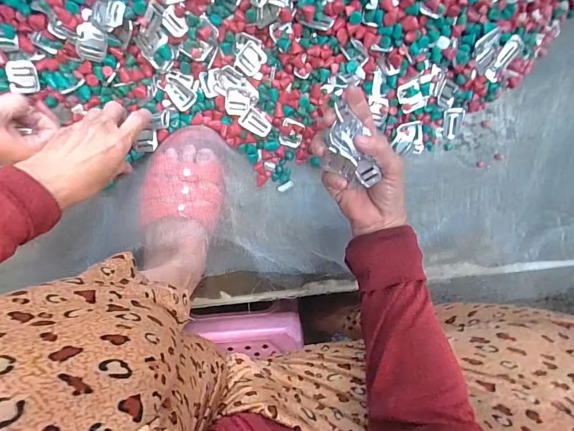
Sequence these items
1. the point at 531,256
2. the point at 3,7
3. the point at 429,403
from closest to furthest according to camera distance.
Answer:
the point at 429,403
the point at 3,7
the point at 531,256

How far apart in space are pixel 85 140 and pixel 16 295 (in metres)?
0.214

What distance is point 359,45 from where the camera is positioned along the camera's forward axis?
0.431 meters

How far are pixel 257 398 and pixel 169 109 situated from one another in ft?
1.149

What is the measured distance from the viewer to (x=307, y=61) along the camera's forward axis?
44.7cm

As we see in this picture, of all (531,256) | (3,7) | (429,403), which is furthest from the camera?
(531,256)

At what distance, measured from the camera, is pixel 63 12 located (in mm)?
383

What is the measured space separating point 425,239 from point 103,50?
483 millimetres

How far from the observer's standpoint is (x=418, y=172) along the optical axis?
50.2 centimetres

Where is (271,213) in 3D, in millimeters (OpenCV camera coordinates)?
(-21, -3, 485)

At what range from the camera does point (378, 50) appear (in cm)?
43.2

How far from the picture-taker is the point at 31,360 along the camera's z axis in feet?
0.417

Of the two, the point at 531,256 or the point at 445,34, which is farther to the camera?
the point at 531,256

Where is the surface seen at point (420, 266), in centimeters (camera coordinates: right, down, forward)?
(13.7, 5.2, 36.6)

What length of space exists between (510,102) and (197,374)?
525 mm

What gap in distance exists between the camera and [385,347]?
0.343m

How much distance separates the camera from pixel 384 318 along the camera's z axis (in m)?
0.349

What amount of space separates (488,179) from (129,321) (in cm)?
51.4

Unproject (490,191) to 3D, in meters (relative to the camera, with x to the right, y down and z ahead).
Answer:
(0.300, -0.036, 0.525)

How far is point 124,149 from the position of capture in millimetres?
373

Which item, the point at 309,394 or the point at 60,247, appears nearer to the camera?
the point at 309,394

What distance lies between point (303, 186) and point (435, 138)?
7.69 inches
